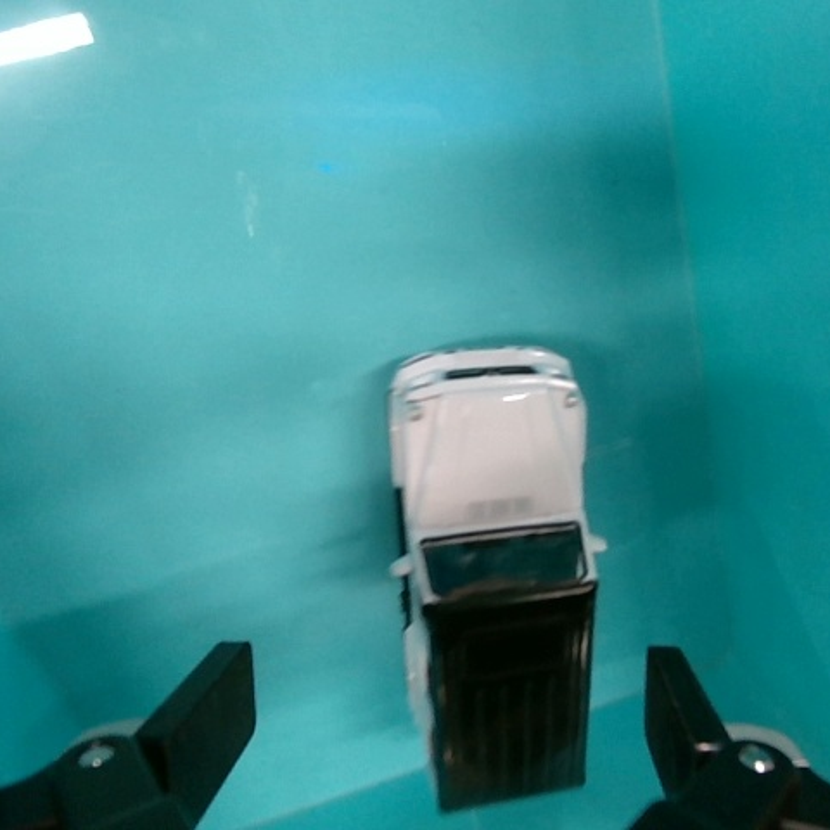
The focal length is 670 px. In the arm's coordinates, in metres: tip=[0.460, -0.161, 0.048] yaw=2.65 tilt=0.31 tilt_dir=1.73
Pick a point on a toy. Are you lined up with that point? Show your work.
Toy: at (493, 569)
Where the gripper would land: (455, 656)
Error right in the picture ≈ 0.012 m
Error up in the picture ≈ 0.019 m
Picture right, in the arm's axes = (cos(yaw), sin(yaw)) = (cos(2.65), sin(2.65)) = (-0.882, 0.472)
Picture up, in the arm's axes = (-sin(yaw), cos(yaw)) = (-0.472, -0.882)
Move = error right × picture right + error up × picture up = 0.012 × (-0.882, 0.472) + 0.019 × (-0.472, -0.882) = (-0.020, -0.011) m
New position = tip + move = (0.460, -0.161) + (-0.020, -0.011) = (0.440, -0.172) m
Length of the move = √((-0.020)² + (-0.011)²) = 0.023 m
Lined up (within 0.02 m)? 0.023 ≥ 0.02, so no
